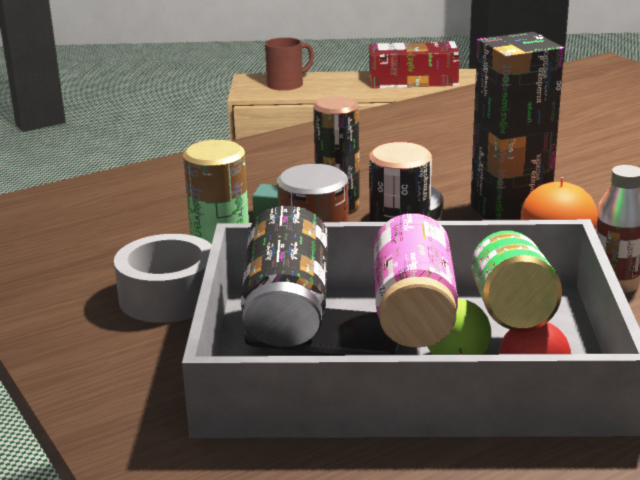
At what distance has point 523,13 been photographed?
11.259 feet

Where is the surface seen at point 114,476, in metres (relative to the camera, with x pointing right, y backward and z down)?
(-0.165, -0.877, 0.190)

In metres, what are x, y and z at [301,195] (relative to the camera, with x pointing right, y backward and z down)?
(-0.019, -1.105, -0.045)

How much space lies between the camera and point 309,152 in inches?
58.40

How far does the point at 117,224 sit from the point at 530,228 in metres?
0.493

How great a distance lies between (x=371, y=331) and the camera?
101.8 cm

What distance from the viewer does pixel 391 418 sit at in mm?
905

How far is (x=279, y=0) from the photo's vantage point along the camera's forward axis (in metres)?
4.165

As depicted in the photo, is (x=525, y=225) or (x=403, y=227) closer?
(x=403, y=227)

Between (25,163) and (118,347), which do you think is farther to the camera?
(25,163)

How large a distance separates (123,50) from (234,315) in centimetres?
324.0

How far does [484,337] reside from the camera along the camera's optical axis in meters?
0.976

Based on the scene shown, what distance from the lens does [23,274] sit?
1.188 meters

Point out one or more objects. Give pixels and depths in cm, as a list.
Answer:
- bottle [622,225]: 108.7 cm
- box [514,121]: 120.7 cm

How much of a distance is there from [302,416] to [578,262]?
0.371 metres

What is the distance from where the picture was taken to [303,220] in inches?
40.70

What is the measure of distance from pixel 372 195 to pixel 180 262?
0.216 m

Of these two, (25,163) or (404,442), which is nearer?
(404,442)
